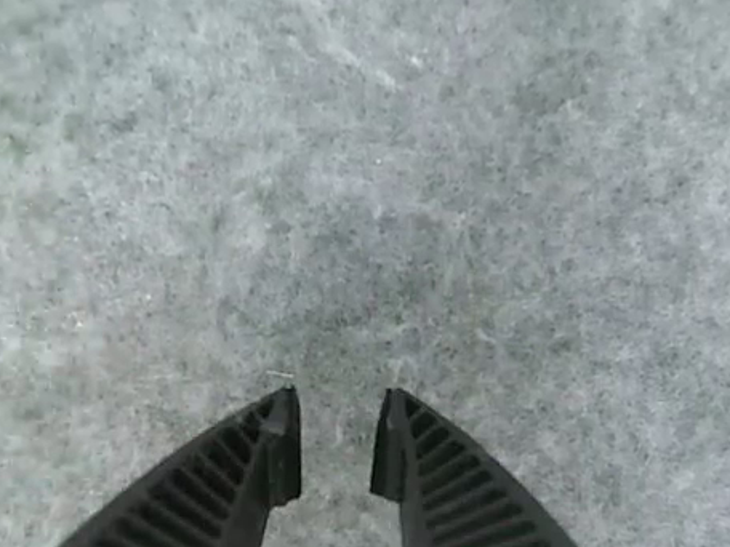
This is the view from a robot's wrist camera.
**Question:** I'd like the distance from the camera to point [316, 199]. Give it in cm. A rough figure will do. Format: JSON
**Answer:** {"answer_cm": 15}

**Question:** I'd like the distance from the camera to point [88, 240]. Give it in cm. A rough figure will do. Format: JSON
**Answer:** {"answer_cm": 15}

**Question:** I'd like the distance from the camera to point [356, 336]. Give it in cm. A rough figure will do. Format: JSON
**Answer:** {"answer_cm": 15}

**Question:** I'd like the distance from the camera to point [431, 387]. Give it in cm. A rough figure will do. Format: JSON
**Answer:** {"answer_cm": 16}

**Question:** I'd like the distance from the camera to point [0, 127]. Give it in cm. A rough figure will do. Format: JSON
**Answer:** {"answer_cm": 15}

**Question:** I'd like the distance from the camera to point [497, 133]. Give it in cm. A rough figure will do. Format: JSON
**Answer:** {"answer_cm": 16}

